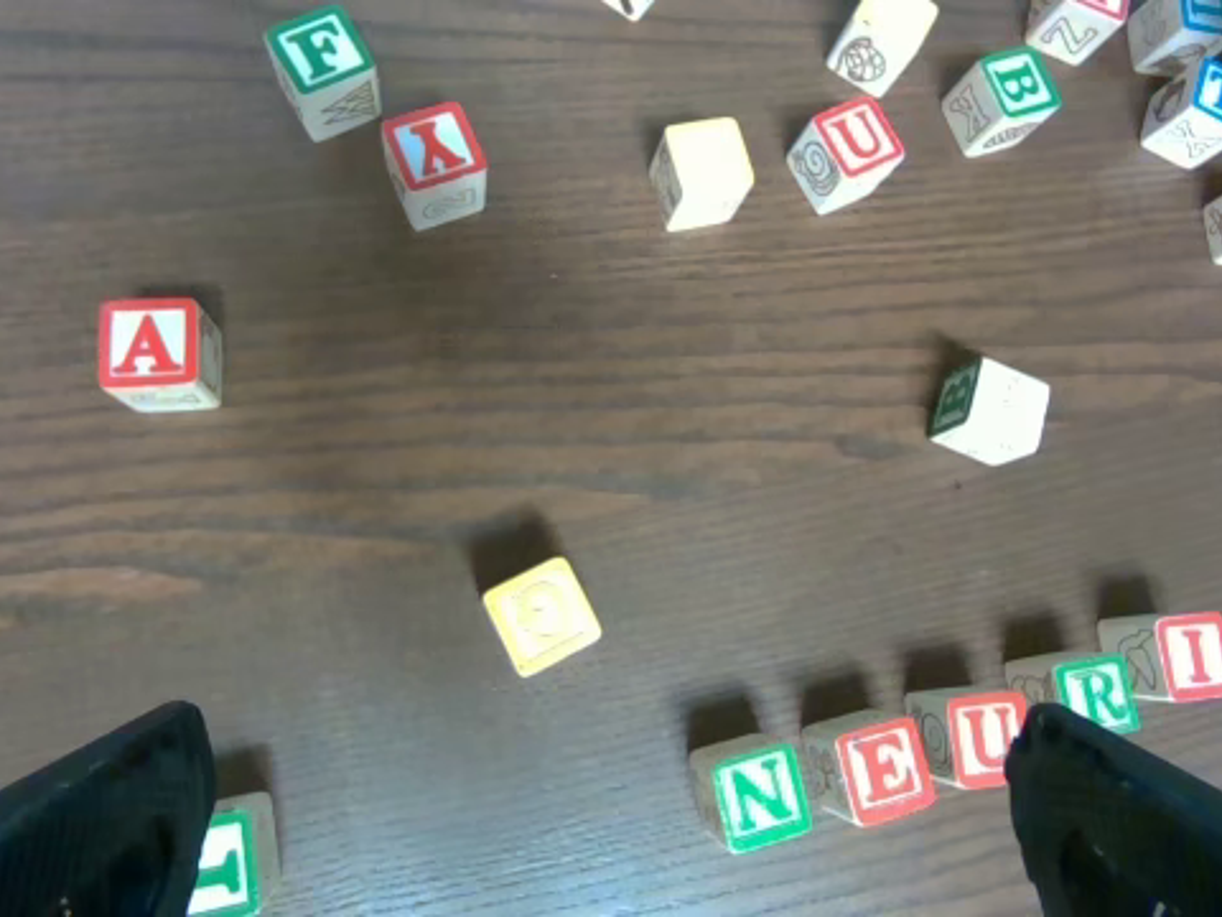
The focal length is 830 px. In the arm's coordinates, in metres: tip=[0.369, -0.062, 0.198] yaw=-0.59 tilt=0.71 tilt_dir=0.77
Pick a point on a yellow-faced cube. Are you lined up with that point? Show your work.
Yellow-faced cube: pixel (543, 620)
Going straight down, the gripper lands at: (495, 690)
Offset right in the picture ~ 0.013 m
Offset up in the picture ~ 0.023 m
Picture right, in the arm's axes = (cos(yaw), sin(yaw)) = (cos(-0.59), sin(-0.59)) = (0.831, -0.556)
Picture up, in the arm's axes = (-sin(yaw), cos(yaw)) = (0.556, 0.831)
Move = offset right * picture right + offset up * picture up = 0.013 * (0.831, -0.556) + 0.023 * (0.556, 0.831) = (0.024, 0.012) m
Target = tip + move = (0.369, -0.062) + (0.024, 0.012) = (0.393, -0.050) m
Distance to move = sqrt(0.024**2 + 0.012**2) = 0.027 m
Lined up (within 0.02 m)? 0.027 >= 0.02, so no
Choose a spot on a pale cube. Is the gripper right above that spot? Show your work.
Pale cube: pixel (996, 398)
Going straight down, the gripper lands at: (495, 690)
Offset right in the picture ~ 0.183 m
Offset up in the picture ~ 0.109 m
Picture right, in the arm's axes = (cos(yaw), sin(yaw)) = (cos(-0.59), sin(-0.59)) = (0.831, -0.556)
Picture up, in the arm's axes = (-sin(yaw), cos(yaw)) = (0.556, 0.831)
Move = offset right * picture right + offset up * picture up = 0.183 * (0.831, -0.556) + 0.109 * (0.556, 0.831) = (0.213, -0.011) m
Target = tip + move = (0.369, -0.062) + (0.213, -0.011) = (0.582, -0.073) m
Distance to move = sqrt(0.213**2 + (-0.011)**2) = 0.213 m
Lined up (within 0.02 m)? 0.213 >= 0.02, so no
